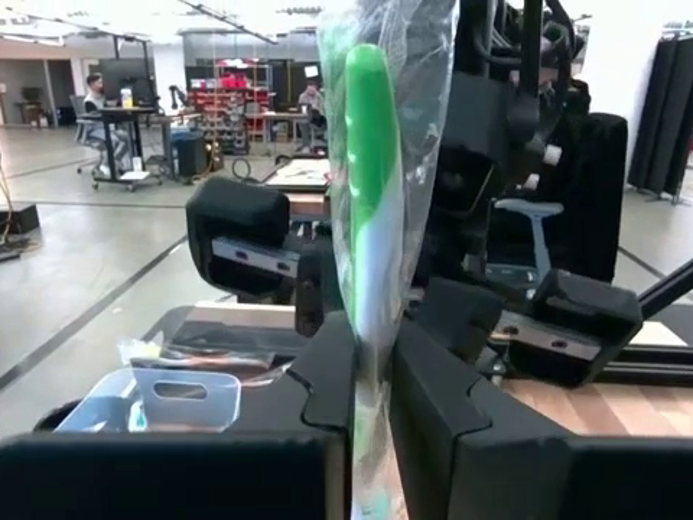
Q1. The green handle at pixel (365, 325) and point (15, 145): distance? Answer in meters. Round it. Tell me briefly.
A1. Best guess: 6.6 m.

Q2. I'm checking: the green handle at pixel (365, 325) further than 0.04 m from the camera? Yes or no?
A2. yes

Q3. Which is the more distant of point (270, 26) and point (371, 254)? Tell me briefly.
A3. Point (270, 26) lies farther out.

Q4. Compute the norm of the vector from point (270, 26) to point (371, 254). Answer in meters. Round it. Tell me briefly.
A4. roughly 5.9 m

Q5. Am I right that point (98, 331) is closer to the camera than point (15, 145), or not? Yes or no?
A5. yes

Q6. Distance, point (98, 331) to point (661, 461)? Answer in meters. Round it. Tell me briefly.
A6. That's roughly 2.8 m.

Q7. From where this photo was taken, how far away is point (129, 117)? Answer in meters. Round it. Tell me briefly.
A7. Somewhere near 5.4 m.

